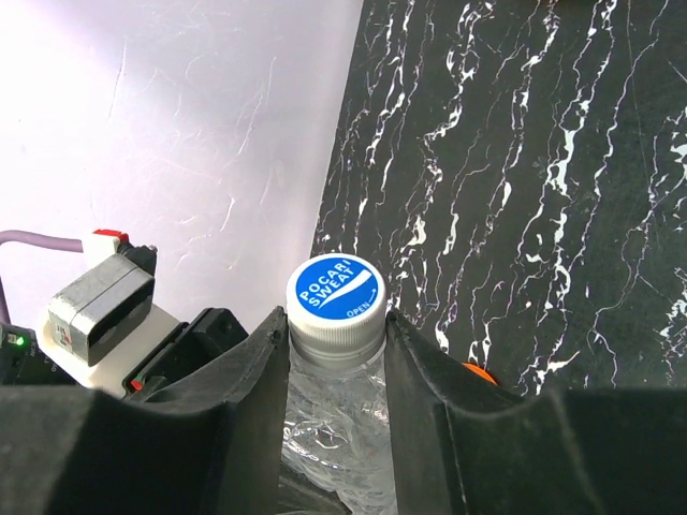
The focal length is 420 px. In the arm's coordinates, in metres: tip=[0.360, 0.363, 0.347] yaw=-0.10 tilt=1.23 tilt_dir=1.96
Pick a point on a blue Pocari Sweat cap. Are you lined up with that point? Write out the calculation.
Blue Pocari Sweat cap: at (335, 295)
Spot straight below the gripper: (654, 313)
Error right in the image ≈ 0.016 m, after correcting for the viewing angle (in raw pixels, the point is left of the landing spot)
Error up in the image ≈ 0.007 m
Image right, in the arm's axes = (cos(yaw), sin(yaw)) = (cos(-0.10), sin(-0.10)) = (0.995, -0.100)
Image up, in the arm's axes = (-sin(yaw), cos(yaw)) = (0.100, 0.995)
Move = error right * image right + error up * image up = 0.016 * (0.995, -0.100) + 0.007 * (0.100, 0.995) = (0.017, 0.005) m
New position = tip + move = (0.360, 0.363) + (0.017, 0.005) = (0.377, 0.368) m
Distance to move = sqrt(0.017^2 + 0.005^2) = 0.018 m
Lined up (within 0.02 m)? 0.018 < 0.02, so yes
